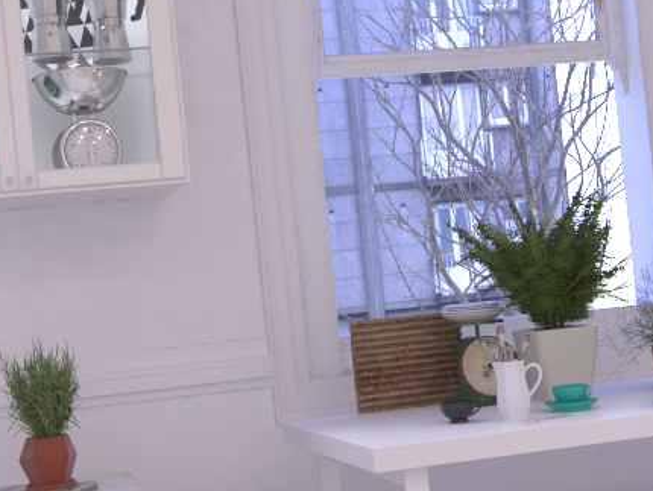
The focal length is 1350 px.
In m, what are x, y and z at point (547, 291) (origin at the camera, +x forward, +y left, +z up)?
(3.26, -0.53, -0.11)

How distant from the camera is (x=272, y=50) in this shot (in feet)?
12.3

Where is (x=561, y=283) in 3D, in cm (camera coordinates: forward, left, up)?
(332, -57, -9)

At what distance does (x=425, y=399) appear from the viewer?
3472mm

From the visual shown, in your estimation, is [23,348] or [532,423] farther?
[23,348]

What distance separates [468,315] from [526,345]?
1.28 ft

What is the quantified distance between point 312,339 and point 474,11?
3.68ft

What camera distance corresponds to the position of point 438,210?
7.43 meters

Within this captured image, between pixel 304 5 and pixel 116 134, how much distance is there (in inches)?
33.5

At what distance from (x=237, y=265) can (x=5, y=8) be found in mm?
958

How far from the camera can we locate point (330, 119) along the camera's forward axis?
728 centimetres

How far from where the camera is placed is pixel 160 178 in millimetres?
3231

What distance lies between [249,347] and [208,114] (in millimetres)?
645

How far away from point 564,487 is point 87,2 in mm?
1922

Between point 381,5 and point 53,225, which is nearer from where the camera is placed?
point 53,225

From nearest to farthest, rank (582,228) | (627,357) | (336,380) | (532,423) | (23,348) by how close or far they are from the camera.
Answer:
1. (532,423)
2. (582,228)
3. (23,348)
4. (336,380)
5. (627,357)

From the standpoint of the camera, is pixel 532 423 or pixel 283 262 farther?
pixel 283 262

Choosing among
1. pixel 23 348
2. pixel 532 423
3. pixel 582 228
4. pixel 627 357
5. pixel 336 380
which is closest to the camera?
pixel 532 423

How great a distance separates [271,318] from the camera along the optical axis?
145 inches

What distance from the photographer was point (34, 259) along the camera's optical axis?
3.53 meters

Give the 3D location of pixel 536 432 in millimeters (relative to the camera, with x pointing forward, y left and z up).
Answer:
(2796, -432, -385)

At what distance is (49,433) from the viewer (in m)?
3.03

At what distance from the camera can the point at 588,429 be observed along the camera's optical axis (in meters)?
2.83
